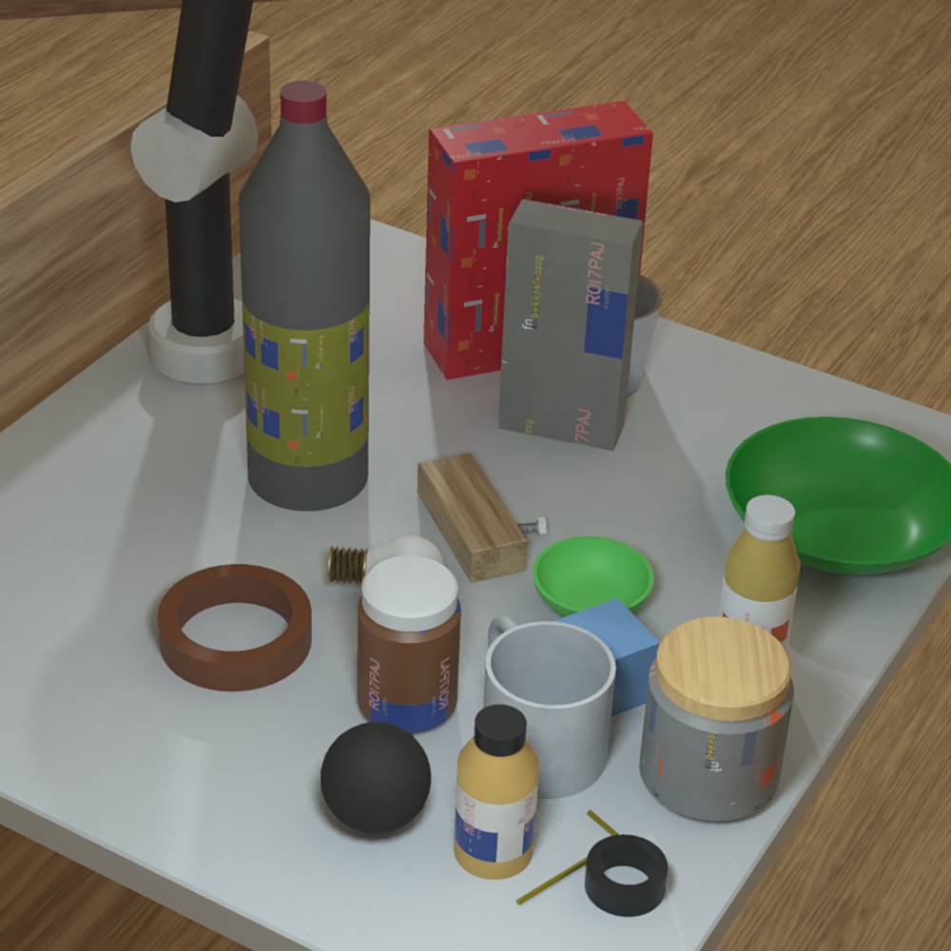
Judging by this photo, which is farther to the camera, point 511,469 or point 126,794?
point 511,469

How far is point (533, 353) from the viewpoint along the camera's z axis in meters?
1.631

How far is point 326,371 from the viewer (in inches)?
59.96

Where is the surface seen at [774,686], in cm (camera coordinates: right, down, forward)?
(17.7, 12.5, 131.6)

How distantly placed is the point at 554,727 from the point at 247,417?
37.3 cm

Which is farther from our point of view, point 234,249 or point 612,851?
point 234,249

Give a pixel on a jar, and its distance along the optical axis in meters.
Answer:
(716, 719), 1.309 meters

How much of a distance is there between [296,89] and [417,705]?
404mm

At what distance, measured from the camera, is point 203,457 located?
5.378 feet

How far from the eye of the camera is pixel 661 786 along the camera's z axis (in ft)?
4.454

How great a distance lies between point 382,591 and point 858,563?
345 mm

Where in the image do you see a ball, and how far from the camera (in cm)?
(376, 778), 130.2 cm

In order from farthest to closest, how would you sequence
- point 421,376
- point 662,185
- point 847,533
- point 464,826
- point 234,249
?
point 662,185 > point 234,249 > point 421,376 > point 847,533 > point 464,826

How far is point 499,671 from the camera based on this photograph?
1.391 m

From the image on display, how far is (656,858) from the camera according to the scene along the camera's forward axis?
1.311 meters

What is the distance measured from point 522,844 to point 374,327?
593 millimetres

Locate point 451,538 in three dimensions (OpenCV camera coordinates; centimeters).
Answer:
(-1.7, 4.4, 155.6)

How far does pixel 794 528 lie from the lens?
1591 mm

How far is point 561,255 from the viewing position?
1576 mm
